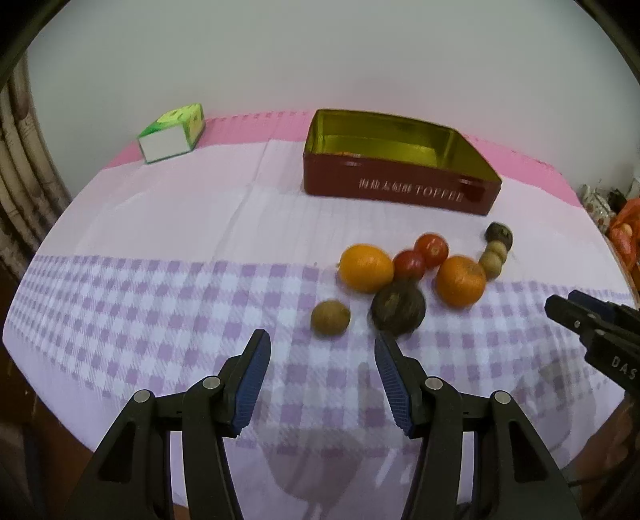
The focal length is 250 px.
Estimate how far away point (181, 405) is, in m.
0.066
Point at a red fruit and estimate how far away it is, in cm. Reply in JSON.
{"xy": [432, 246], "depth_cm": 18.1}
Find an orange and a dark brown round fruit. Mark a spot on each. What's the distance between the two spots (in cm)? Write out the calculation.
Orange: pixel (365, 269), depth ≈ 16.4 cm
Dark brown round fruit: pixel (399, 307), depth ≈ 15.0 cm
Offset across the image ≈ 3.1 cm
Depth offset = 16.4 - 15.0 = 1.4 cm
Total distance = √(offset across the image² + depth offset²) = √(3.1² + 1.4²) = 3.4 cm
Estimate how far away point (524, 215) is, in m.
0.264
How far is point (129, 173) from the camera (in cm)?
31.7
